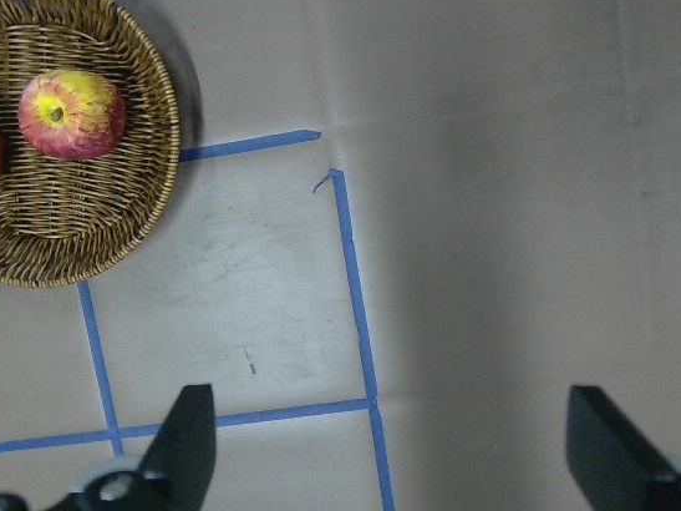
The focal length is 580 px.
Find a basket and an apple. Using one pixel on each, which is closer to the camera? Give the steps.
Basket: pixel (55, 223), depth ≈ 49.0 cm
Apple: pixel (71, 111), depth ≈ 41.2 cm
Depths: 41.2 < 49.0
Closer: apple
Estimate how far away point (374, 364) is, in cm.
49.4
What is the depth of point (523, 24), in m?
0.454
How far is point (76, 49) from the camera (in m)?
0.472
